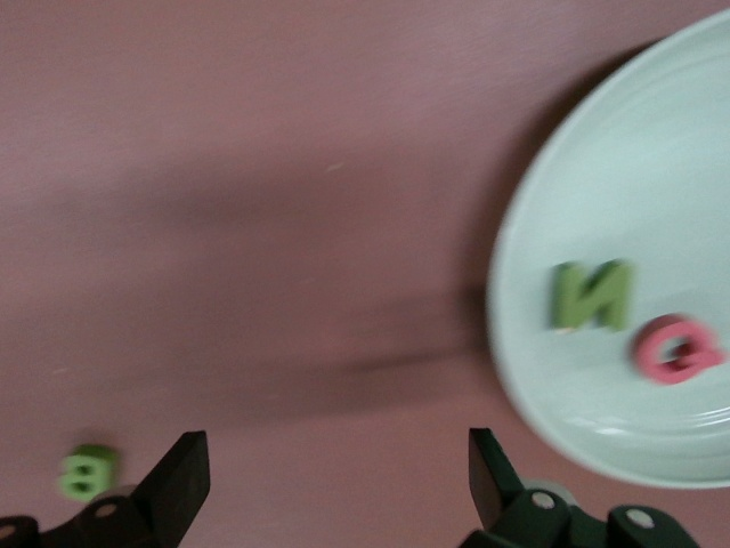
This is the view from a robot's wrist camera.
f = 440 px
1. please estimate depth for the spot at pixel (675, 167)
0.18 meters
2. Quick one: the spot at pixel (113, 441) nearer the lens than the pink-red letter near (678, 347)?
No
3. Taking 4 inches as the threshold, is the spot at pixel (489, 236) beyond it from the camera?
Yes
